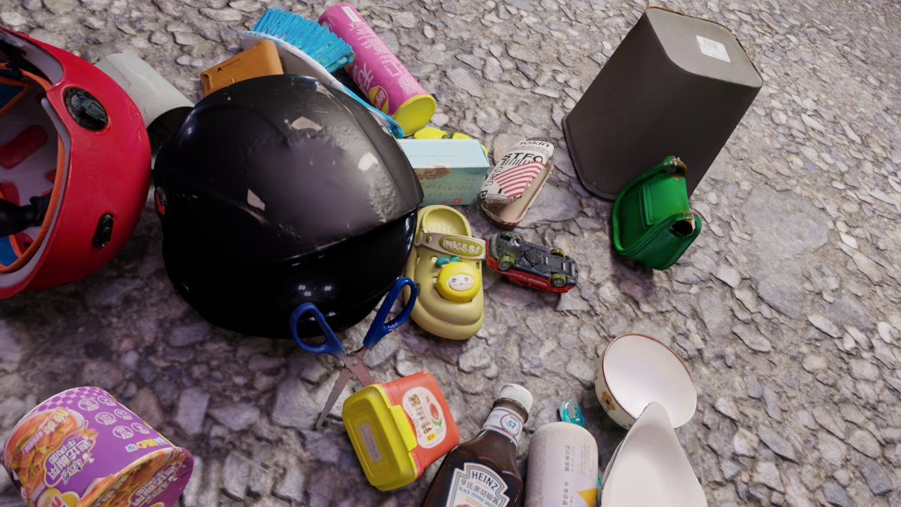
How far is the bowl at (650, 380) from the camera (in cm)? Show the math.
Edges: (594, 385), (694, 385)
Physical size across the view ≈ 11.1 cm
Size in the image = 694 − 594 = 100 px
Focal length ≈ 650 px
Distance = focal length × physical size ÷ size in the image = 650 × 11.1 ÷ 100 = 72.2 cm
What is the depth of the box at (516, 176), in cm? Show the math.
Edges: (546, 138), (494, 221)
Physical size across the view ≈ 13.3 cm
Size in the image = √((546 − 494)² + (221 − 138)²) = 98 px
Distance = focal length × physical size ÷ size in the image = 650 × 13.3 ÷ 98 = 88.2 cm
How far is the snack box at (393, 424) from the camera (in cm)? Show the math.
Edges: (370, 384), (412, 482)
Physical size across the view ≈ 9.9 cm
Size in the image = √((412 − 370)² + (482 − 384)²) = 107 px
Distance = focal length × physical size ÷ size in the image = 650 × 9.9 ÷ 107 = 60.1 cm
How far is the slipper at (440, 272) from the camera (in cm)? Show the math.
Edges: (445, 205), (443, 338)
Physical size across the view ≈ 15.1 cm
Size in the image = √((445 − 443)² + (338 − 205)²) = 133 px
Distance = focal length × physical size ÷ size in the image = 650 × 15.1 ÷ 133 = 73.8 cm
